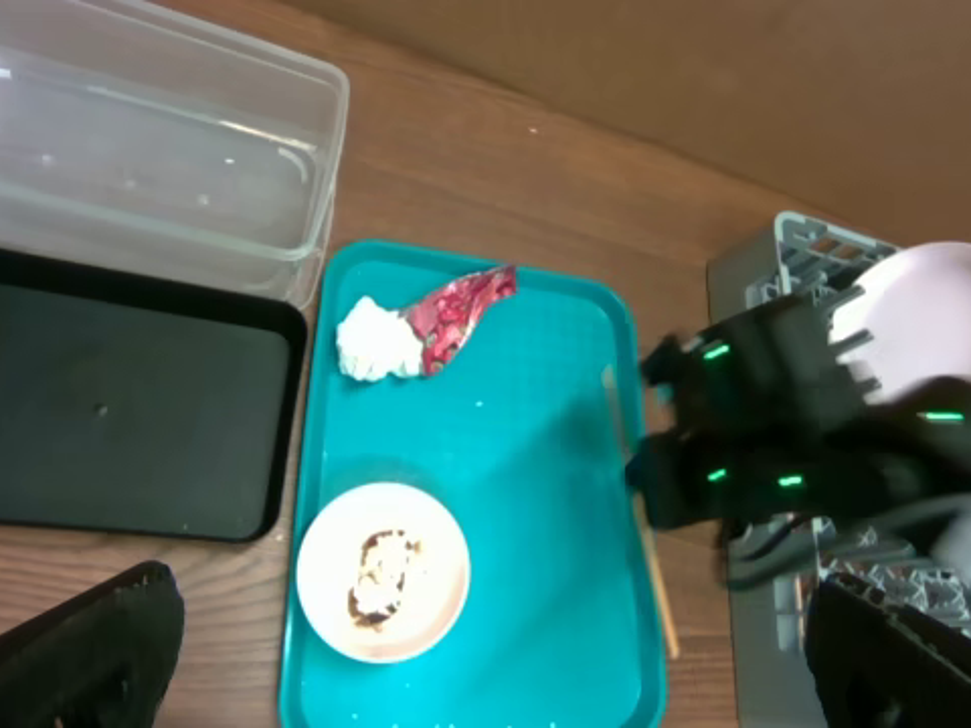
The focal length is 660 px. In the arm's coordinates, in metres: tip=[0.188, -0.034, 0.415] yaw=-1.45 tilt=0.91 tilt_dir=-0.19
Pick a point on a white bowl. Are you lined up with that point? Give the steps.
White bowl: at (381, 506)
Going straight down, the gripper lands at: (268, 629)
Error right in the image: about 0.065 m
Error up in the image: about 0.085 m
Image right, in the arm's axes = (cos(yaw), sin(yaw)) = (cos(-1.45), sin(-1.45)) = (0.121, -0.993)
Image up, in the arm's axes = (-sin(yaw), cos(yaw)) = (0.993, 0.121)
Move = error right * image right + error up * image up = 0.065 * (0.121, -0.993) + 0.085 * (0.993, 0.121) = (0.092, -0.054) m
Target = tip + move = (0.188, -0.034) + (0.092, -0.054) = (0.280, -0.088) m
Length of the move = sqrt(0.092^2 + (-0.054)^2) = 0.107 m
Lined up (within 0.02 m)? 0.107 >= 0.02, so no
